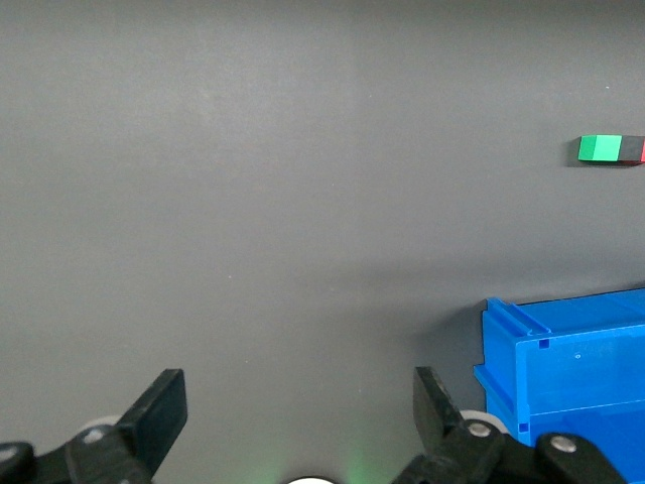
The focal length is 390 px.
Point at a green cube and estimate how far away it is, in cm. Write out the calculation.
Location: (597, 146)
Edges: (600, 135), (600, 160)
Apparent size = 160 − 135 = 25 px
True size ≈ 3.5 cm
Depth = focal length × true size ÷ apparent size = 390 × 3.5 ÷ 25 = 54.6 cm
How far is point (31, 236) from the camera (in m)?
0.585
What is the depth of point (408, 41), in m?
0.538
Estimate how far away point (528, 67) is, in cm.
54.8
